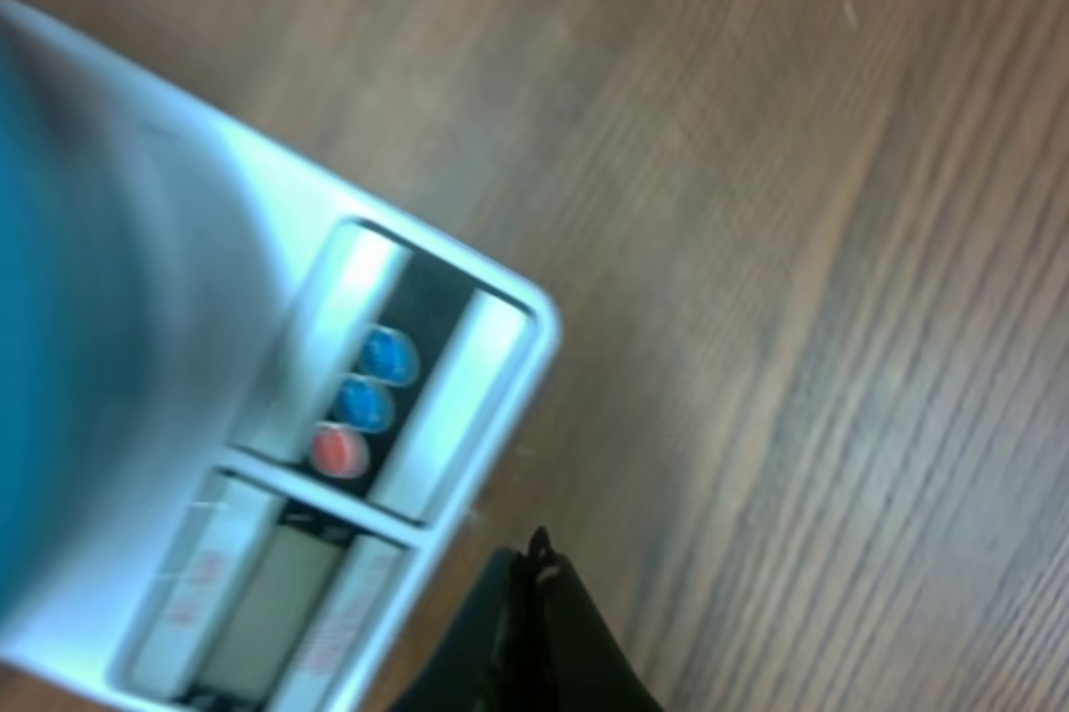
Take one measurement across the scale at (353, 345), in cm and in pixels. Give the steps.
True span: about 15.3 cm
Edges: (3, 659), (285, 148)
Span in pixels = sqrt((285 - 3)^2 + (659 - 148)^2) = 584 px
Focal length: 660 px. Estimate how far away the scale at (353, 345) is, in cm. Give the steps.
Depth = focal length * true span / span in pixels = 660 * 15.3 / 584 = 17.3 cm
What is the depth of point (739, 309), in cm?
19.5
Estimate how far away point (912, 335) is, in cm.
19.9
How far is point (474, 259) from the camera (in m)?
0.172
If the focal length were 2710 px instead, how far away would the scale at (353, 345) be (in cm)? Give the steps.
Depth = focal length * true span / span in pixels = 2710 * 15.3 / 584 = 71.0 cm
